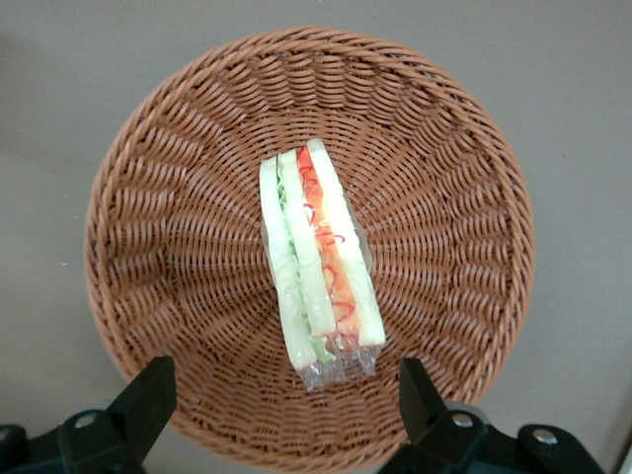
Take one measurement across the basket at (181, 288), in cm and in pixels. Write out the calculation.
Real size: about 29.3 cm
Edge pixels: (122, 372), (494, 123)
Apparent size = sqrt((494 - 122)^2 + (372 - 123)^2) = 448 px
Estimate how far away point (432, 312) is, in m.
0.30
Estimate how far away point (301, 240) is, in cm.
21.2
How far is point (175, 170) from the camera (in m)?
0.28
